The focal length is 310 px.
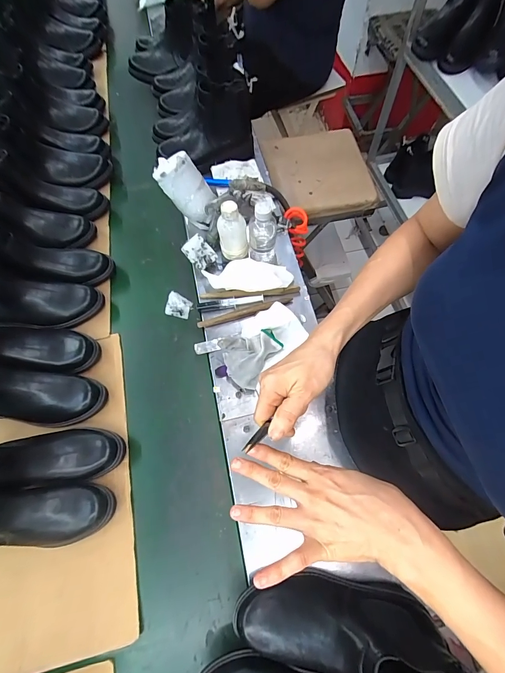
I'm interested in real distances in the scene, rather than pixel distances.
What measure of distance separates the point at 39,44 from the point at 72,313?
937 millimetres

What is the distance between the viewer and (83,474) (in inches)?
21.55

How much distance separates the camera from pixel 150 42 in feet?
3.314

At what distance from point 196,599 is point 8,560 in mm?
296

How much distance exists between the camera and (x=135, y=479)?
0.586 metres

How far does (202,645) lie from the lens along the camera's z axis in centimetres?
47.5

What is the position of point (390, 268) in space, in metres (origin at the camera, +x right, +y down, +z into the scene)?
(0.164, -0.079, 0.360)

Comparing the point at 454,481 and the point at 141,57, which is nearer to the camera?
the point at 454,481

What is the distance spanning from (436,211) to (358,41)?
172.0cm

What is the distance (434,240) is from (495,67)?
98.8 cm

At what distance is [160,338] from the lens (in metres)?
0.687

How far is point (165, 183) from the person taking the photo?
0.658 metres

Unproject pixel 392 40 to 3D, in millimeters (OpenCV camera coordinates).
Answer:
(598, -1246, 1319)

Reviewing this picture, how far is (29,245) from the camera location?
0.679 meters

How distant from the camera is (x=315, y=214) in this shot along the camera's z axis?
0.863 meters

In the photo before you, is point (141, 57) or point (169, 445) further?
point (141, 57)

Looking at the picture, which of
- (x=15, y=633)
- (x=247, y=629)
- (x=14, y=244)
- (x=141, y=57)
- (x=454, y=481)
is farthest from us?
(x=141, y=57)

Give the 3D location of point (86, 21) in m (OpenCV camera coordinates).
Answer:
(-0.553, -1.064, 1.135)

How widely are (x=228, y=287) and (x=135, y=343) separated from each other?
23.4 cm

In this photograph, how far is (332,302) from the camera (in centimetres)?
138.8

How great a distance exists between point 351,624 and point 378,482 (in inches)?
10.17

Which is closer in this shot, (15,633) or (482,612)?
(482,612)

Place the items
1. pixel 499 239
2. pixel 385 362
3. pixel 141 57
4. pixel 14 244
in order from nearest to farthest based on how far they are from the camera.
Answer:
pixel 499 239
pixel 385 362
pixel 14 244
pixel 141 57
